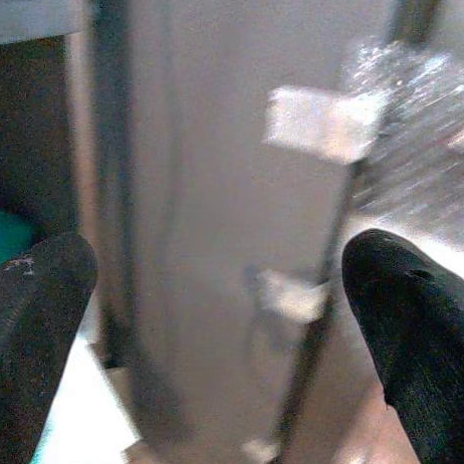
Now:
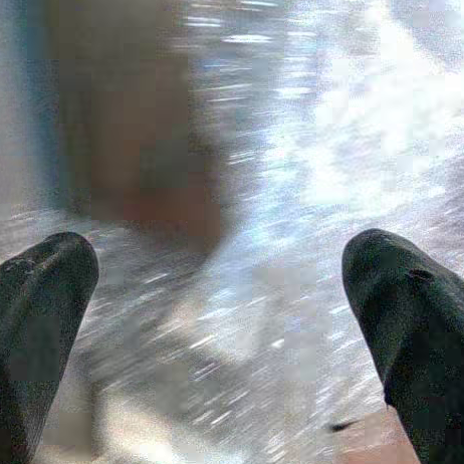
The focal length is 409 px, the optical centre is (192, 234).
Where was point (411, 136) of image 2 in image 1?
out of view
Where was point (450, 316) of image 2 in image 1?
on the gripper
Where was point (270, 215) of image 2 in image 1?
out of view
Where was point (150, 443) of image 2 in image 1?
hidden
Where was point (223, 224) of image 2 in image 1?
out of view
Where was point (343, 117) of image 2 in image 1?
out of view
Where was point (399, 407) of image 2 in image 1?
on the gripper
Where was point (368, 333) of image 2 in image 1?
on the gripper
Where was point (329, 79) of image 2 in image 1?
out of view
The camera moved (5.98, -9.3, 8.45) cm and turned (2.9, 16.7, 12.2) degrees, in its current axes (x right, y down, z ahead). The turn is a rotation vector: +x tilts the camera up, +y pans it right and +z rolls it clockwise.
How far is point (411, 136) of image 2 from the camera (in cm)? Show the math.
Same point in image 1: out of view, so can't triangulate
Estimated depth ≈ 12.8 cm
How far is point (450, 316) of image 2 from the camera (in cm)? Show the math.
Same point in image 1: it moves with the camera, so can't triangulate
Estimated depth ≈ 6.5 cm
